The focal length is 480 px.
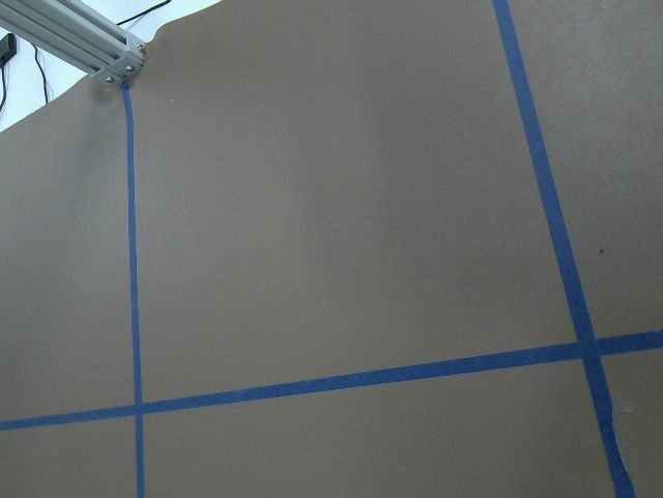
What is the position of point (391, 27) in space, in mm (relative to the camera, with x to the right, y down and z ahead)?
(50, -184, 400)

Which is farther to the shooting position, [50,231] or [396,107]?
[50,231]

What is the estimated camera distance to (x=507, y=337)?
12.43 inches

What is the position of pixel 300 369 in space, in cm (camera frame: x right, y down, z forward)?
(-2.5, 9.8, 38.4)

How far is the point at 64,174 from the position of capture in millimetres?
585

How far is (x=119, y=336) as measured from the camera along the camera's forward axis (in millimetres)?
490

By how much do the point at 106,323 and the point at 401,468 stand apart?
1.121ft

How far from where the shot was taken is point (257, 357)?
15.98 inches

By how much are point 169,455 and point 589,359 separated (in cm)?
35.7

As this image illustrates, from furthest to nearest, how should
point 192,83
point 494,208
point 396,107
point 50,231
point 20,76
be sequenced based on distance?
point 20,76 → point 50,231 → point 192,83 → point 396,107 → point 494,208

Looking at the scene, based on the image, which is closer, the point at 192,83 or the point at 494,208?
the point at 494,208

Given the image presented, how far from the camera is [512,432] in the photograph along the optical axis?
0.998 feet

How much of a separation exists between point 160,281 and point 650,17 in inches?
17.81

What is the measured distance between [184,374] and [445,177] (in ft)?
0.951

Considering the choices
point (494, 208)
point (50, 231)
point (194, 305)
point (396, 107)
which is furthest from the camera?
point (50, 231)

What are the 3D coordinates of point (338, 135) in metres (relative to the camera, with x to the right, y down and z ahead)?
(0.005, -0.095, 0.406)

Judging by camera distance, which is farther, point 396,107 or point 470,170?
point 396,107

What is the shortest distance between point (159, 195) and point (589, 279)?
0.403 m

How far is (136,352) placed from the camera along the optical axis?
1.558 feet

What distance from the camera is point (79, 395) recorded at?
0.504 metres

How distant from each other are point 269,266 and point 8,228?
42.6 cm

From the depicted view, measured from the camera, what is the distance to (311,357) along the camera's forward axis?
1.253 feet

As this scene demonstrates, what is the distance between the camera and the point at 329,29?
430 millimetres
